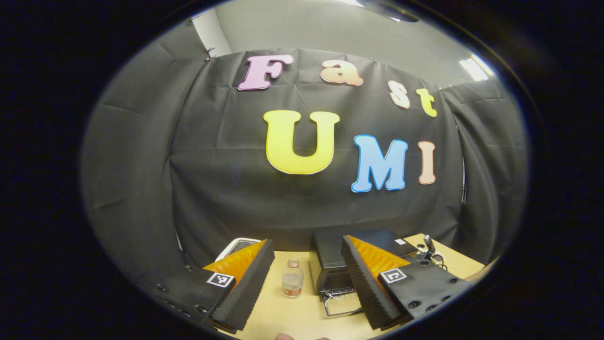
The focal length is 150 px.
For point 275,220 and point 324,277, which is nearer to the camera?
point 324,277

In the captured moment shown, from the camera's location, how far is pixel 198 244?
64.7 cm

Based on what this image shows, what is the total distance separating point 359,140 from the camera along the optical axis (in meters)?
0.692

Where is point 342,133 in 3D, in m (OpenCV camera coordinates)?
(0.192, -0.219, 0.689)

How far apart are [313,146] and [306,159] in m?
0.086

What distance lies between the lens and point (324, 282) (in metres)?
0.339

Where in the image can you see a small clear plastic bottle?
(292, 279)

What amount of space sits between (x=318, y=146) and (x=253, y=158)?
30.2 cm

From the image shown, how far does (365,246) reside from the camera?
115mm

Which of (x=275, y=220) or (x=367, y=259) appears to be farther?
(x=275, y=220)

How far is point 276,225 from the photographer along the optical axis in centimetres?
67.0

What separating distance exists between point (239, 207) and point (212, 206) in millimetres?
155

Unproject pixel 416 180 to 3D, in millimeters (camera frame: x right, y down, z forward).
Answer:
(697, 51, 732)

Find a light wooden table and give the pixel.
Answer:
[302, 316]

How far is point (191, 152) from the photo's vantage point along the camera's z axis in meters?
0.617

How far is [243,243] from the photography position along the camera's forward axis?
0.484 m

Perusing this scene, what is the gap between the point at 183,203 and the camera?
2.045ft

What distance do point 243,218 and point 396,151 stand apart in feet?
2.905

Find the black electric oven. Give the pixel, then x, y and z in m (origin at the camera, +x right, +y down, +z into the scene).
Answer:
(339, 264), at (0.104, 0.288, 0.339)

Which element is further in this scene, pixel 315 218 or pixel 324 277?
pixel 315 218
